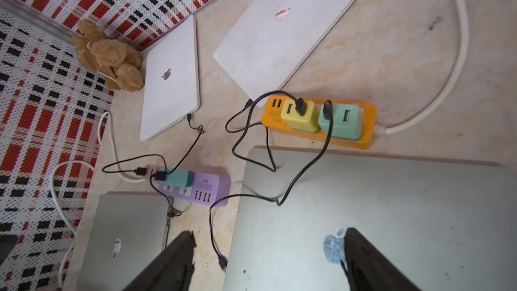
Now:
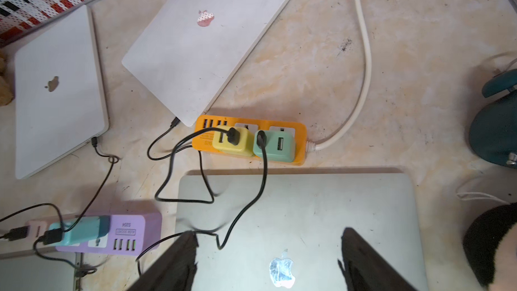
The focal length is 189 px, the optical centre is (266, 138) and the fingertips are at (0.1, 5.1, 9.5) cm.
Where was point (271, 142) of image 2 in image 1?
[337, 113]
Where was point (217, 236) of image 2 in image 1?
[276, 202]
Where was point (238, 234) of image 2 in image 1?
[294, 204]
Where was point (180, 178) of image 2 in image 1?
[248, 150]
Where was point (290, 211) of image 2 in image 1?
[351, 192]
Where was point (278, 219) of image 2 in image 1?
[336, 198]
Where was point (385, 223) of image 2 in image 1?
[474, 223]
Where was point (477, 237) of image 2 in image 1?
out of view
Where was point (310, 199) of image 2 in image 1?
[375, 182]
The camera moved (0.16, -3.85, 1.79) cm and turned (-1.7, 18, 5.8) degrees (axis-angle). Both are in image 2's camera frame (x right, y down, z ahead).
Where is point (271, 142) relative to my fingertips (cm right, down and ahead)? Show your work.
In image 1: (337, 113)
Lens distortion: small, but non-square pixels can throw off triangulation
Depth by eye ≈ 19.8 cm
Right of the camera = (x − centre x) × depth / focal length = (271 − 266) × 19.8 / 189 = 0.5 cm
Down from the camera = (y − centre y) × depth / focal length = (142 − 138) × 19.8 / 189 = 0.4 cm
From the fingertips = (right, down, depth) − fingertips = (0.5, 0.4, 19.8) − (0.1, 5.1, 9.5) = (0.4, -4.7, 10.3) cm
Is that point where the fingertips would close? no
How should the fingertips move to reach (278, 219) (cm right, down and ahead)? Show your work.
In image 1: (336, 198)
Lens distortion: small
With the camera's turn undone = (336, 198) rotated by (1.7, -18, -5.8) degrees = (278, 184)
Shift in y = 184 − 219 = -35 px
Pixels from centre = 184 − 138 = 46 px
Depth = (focal length × move down − pixels from centre × move ahead) / shift = (189 × (-3.85) − 46 × 1.79) / (-35) = (-727.65 − 82.34) / (-35) = -809.99 / (-35) = 23.1 cm
Right of the camera ≈ 1.5 cm
Down from the camera ≈ 9.3 cm
From the fingertips = (right, down, depth) − fingertips = (1.5, 9.3, 23.1) − (0.1, 5.1, 9.5) = (1.4, 4.2, 13.6) cm
Is that point where the fingertips would close? no
